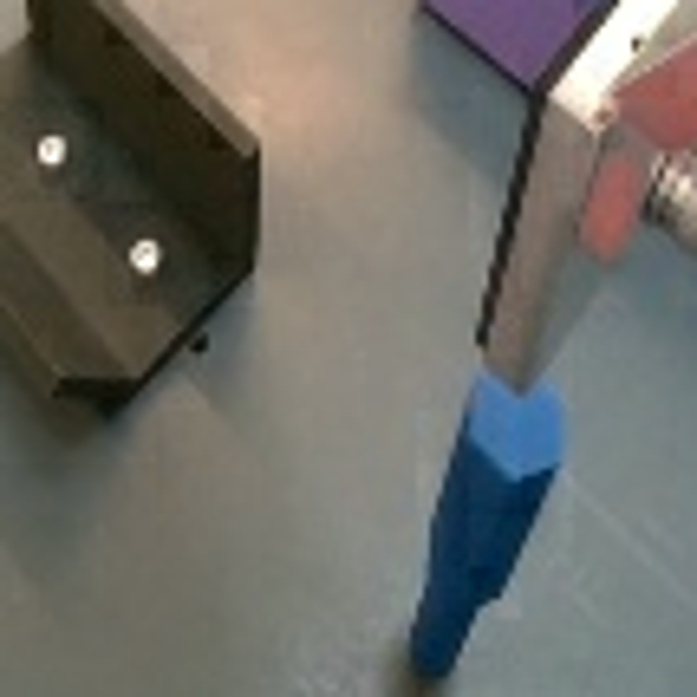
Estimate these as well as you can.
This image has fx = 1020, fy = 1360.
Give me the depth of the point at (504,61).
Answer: 403 millimeters or so.
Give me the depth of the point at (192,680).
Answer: 295 millimeters or so.
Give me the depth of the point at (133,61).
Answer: 337 millimeters or so.
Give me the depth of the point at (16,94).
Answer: 372 millimeters or so.
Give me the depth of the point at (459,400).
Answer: 343 millimeters or so.
